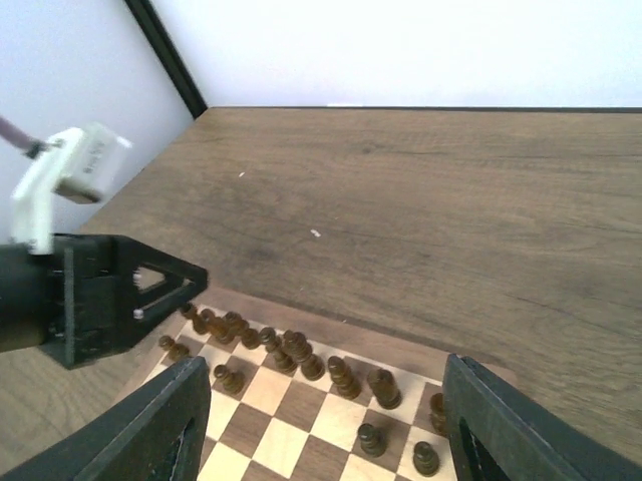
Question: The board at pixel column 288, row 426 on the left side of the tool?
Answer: yep

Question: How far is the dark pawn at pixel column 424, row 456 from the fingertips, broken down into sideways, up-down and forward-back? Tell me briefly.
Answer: Move 5.7 centimeters right, 13.1 centimeters down and 7.5 centimeters forward.

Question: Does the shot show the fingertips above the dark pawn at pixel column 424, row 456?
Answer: Yep.

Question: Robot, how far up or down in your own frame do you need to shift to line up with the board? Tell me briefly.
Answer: About 15.8 centimeters down.

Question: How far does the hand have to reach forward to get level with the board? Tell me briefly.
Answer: Approximately 11.7 centimeters.

